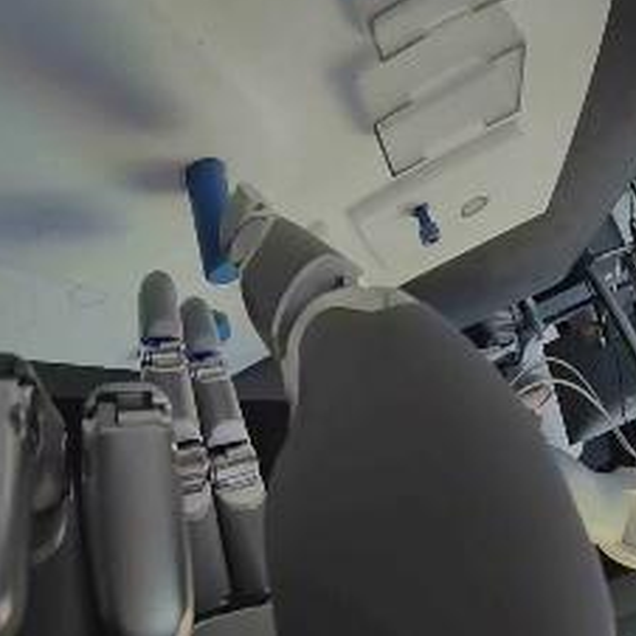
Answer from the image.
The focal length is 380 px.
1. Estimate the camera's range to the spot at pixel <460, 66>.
About 5.2 inches.
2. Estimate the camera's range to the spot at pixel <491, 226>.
About 12.5 inches.
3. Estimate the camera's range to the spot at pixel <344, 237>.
About 9.8 inches.
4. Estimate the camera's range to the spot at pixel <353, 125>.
About 6.6 inches.
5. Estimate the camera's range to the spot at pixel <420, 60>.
About 5.0 inches.
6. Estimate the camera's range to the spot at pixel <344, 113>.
About 6.3 inches.
